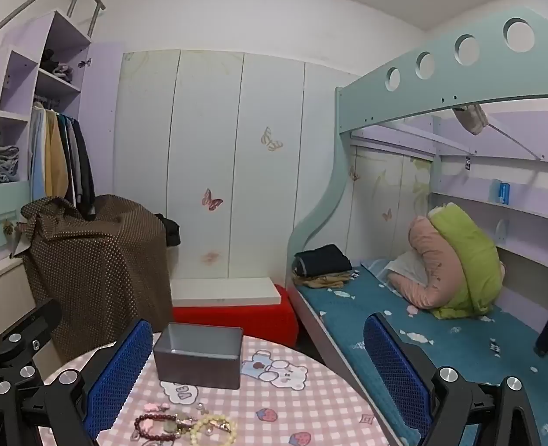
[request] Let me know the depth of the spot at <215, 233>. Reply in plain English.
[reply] In this image, the depth of the spot at <215, 233> is roughly 1.65 m.
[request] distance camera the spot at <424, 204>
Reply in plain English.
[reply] The distance between the lens and the spot at <424, 204> is 1.94 m.
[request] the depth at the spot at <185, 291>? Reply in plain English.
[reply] The spot at <185, 291> is at a depth of 1.45 m.
